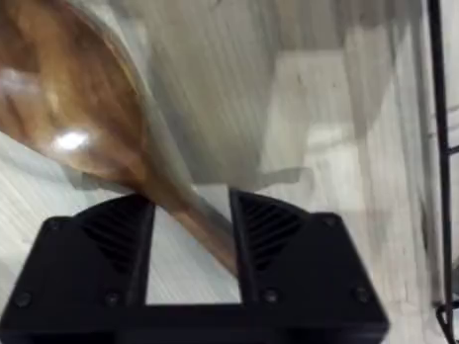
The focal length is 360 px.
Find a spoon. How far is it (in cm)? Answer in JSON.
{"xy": [35, 67], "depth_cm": 15.3}
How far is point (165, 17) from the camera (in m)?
0.15
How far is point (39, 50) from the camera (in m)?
0.15
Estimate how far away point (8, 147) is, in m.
0.19
